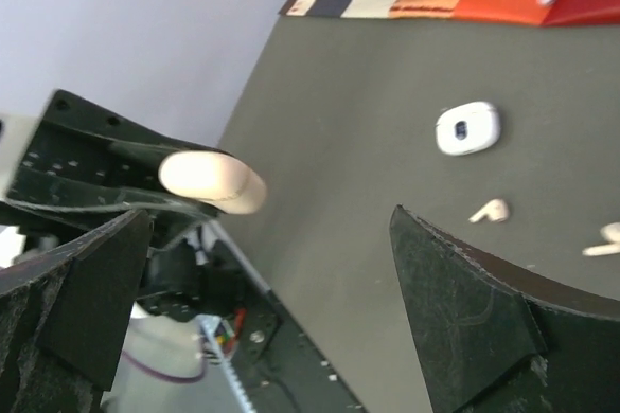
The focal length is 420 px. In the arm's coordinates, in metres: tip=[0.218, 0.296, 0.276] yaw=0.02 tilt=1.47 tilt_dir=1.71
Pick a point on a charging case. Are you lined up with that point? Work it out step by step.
Charging case: at (467, 127)
Where the gripper would land if lowered straight down: (536, 315)
Error right in the picture: about 0.000 m
Error up in the picture: about 0.155 m
Picture right, in the arm's axes = (cos(yaw), sin(yaw)) = (cos(0.02), sin(0.02)) = (1.000, 0.020)
Picture up, in the arm's axes = (-sin(yaw), cos(yaw)) = (-0.020, 1.000)
Move = error right * picture right + error up * picture up = 0.000 * (1.000, 0.020) + 0.155 * (-0.020, 1.000) = (-0.003, 0.155) m
Goal = tip + move = (0.218, 0.296) + (-0.003, 0.155) = (0.215, 0.451) m
Distance to move = sqrt((-0.003)^2 + 0.155^2) = 0.155 m
Lined up (within 0.02 m)? 0.155 >= 0.02, so no
